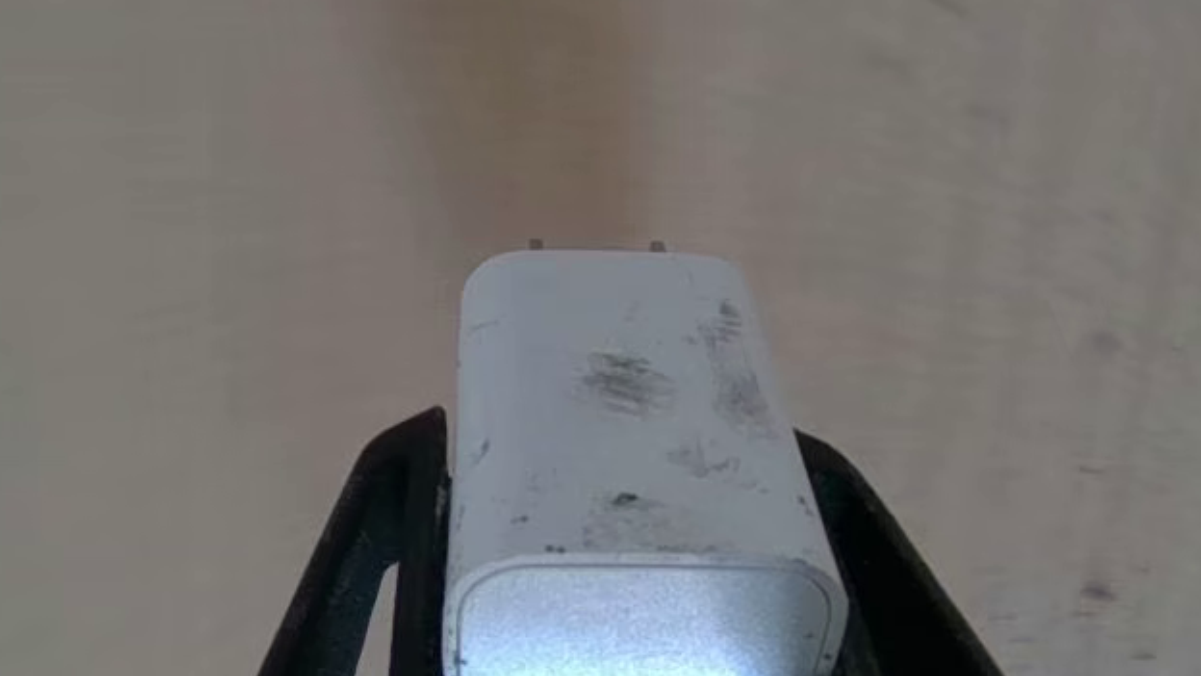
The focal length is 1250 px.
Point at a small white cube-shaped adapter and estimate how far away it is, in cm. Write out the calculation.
Pixel: (636, 613)
Opposite edges: (445, 630), (843, 630)
Size in the image = 843 - 445 = 398 px
Real size ≈ 3.1 cm
Depth = focal length * real size / size in the image = 1250 * 3.1 / 398 = 9.7 cm
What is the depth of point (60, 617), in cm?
22.3
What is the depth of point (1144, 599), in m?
0.193
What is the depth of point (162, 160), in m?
0.198
